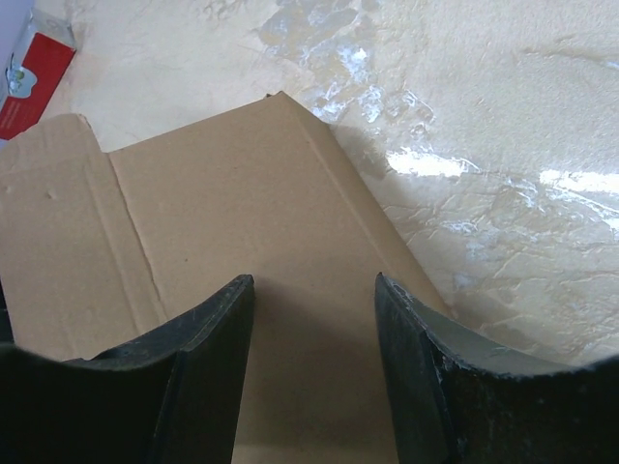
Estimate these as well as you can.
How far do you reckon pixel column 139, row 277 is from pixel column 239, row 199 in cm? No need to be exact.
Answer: 5
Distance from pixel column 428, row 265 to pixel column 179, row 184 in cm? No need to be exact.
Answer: 13
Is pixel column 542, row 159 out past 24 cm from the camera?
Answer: no
